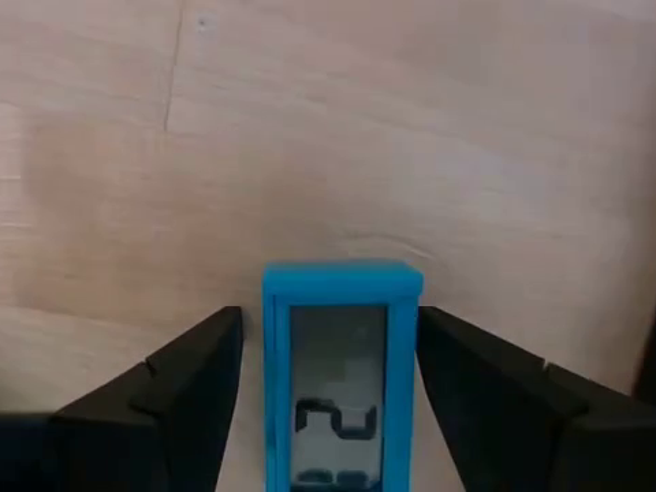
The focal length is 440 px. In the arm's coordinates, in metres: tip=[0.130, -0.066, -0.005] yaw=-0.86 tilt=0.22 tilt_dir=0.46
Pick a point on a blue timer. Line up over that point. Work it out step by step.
Blue timer: pixel (340, 376)
Where the gripper would land: (327, 323)
Offset right in the picture ≈ 0.001 m
Offset up in the picture ≈ -0.009 m
Picture right, in the arm's axes = (cos(yaw), sin(yaw)) = (cos(-0.86), sin(-0.86)) = (0.652, -0.758)
Picture up, in the arm's axes = (-sin(yaw), cos(yaw)) = (0.758, 0.652)
Move = offset right · picture right + offset up · picture up = 0.001 · (0.652, -0.758) + (-0.009) · (0.758, 0.652) = (-0.006, -0.007) m
Target = tip + move = (0.130, -0.066) + (-0.006, -0.007) = (0.124, -0.073) m
Distance to move = √((-0.006)² + (-0.007)²) = 0.009 m
Lined up before moving (within 0.02 m)? 0.009 < 0.02, so yes
